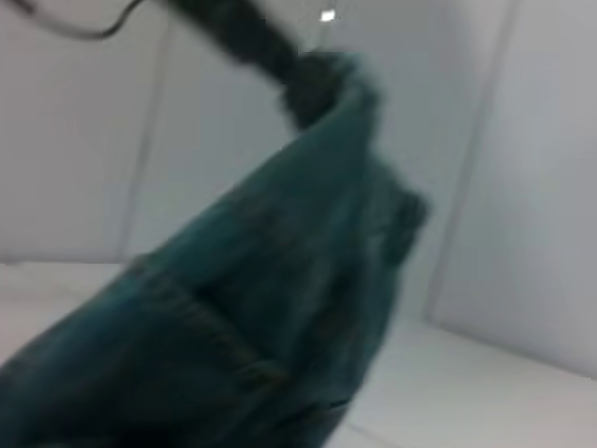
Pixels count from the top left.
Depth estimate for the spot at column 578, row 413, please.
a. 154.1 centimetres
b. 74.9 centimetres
b
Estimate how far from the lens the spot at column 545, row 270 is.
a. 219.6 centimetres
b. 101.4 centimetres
b
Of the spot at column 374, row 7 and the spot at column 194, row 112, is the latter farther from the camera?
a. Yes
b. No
b
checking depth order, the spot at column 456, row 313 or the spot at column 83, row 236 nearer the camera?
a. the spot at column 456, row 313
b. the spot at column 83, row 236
b
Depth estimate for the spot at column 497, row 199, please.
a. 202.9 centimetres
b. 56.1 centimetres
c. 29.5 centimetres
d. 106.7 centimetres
d
